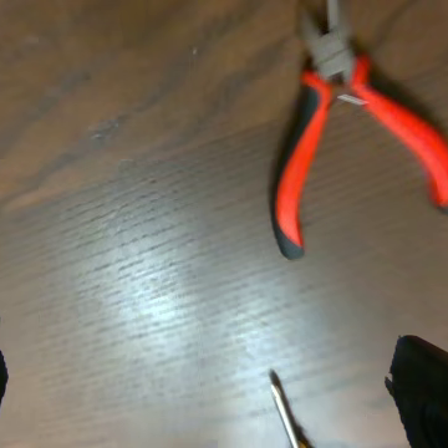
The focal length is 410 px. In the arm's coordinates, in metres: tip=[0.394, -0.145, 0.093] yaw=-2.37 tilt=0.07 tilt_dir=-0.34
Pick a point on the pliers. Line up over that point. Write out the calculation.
Pliers: at (340, 72)
Spot straight below the gripper: (202, 216)
Offset right in the image ≈ 0.054 m
Offset up in the image ≈ 0.067 m
Image right, in the arm's axes = (cos(yaw), sin(yaw)) = (cos(-2.37), sin(-2.37)) = (-0.717, -0.697)
Image up, in the arm's axes = (-sin(yaw), cos(yaw)) = (0.697, -0.717)
Move = offset right × image right + offset up × image up = 0.054 × (-0.717, -0.697) + 0.067 × (0.697, -0.717) = (0.008, -0.086) m
Goal = tip + move = (0.394, -0.145) + (0.008, -0.086) = (0.402, -0.231) m
Distance to move = √(0.008² + (-0.086)²) = 0.086 m
Lined up to begin with (within 0.02 m)? 0.086 ≥ 0.02, so no
